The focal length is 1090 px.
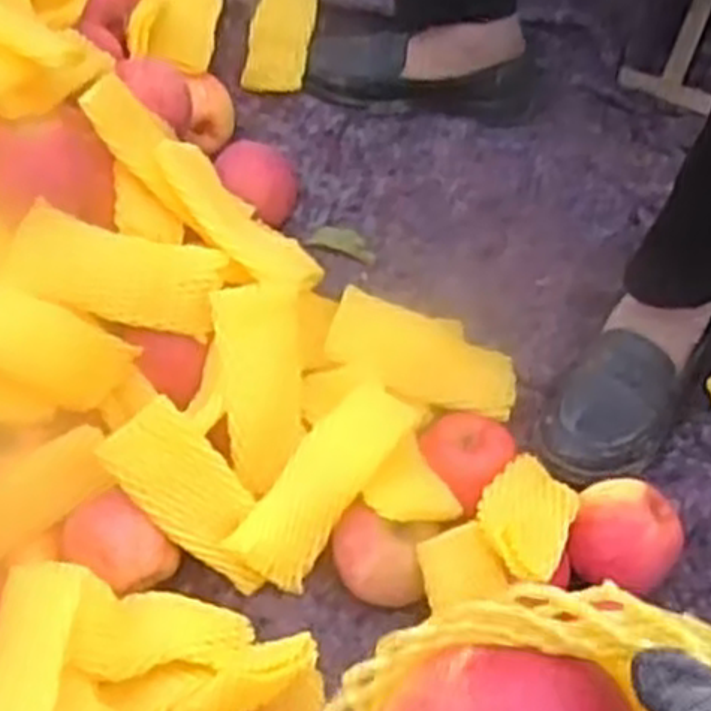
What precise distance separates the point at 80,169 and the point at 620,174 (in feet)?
1.682

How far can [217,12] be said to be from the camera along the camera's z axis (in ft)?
3.628

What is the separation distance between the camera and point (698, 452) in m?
0.862

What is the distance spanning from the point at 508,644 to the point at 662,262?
0.565 m

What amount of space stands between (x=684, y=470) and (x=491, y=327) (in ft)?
0.668

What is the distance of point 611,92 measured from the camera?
3.740 feet

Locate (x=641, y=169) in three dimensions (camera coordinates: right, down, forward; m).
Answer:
(0.278, -0.180, 1.053)

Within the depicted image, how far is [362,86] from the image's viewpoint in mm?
1103

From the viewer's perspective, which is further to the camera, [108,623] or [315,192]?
[315,192]

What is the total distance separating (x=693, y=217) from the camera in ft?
2.510

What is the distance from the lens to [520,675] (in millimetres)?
283

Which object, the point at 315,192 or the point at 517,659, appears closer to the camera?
the point at 517,659

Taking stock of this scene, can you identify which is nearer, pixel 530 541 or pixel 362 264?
pixel 530 541

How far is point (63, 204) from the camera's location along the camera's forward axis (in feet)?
2.642

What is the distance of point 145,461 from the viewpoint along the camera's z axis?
2.425 ft

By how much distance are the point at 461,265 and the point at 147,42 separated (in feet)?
1.127

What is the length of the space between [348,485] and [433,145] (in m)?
0.433

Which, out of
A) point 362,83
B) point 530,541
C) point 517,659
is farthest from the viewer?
point 362,83

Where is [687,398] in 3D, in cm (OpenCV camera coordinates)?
(28.1, 3.7, 91.5)

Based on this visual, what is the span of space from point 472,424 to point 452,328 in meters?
0.099

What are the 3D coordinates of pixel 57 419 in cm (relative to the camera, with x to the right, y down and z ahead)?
(-21.1, 4.6, 77.6)

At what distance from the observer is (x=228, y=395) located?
2.582ft

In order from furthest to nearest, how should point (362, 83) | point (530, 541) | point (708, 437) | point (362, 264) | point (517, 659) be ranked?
point (362, 83), point (362, 264), point (708, 437), point (530, 541), point (517, 659)
